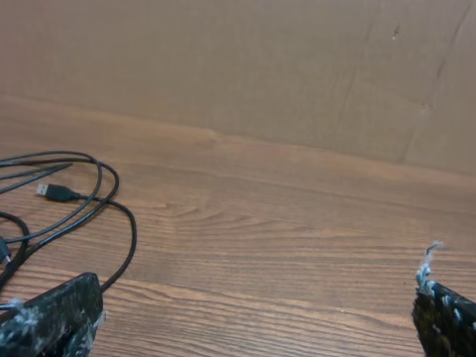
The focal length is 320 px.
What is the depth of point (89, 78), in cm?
58.0
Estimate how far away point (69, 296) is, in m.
0.079
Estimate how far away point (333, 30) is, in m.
0.535
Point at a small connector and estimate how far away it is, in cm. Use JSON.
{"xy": [56, 192], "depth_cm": 36.2}
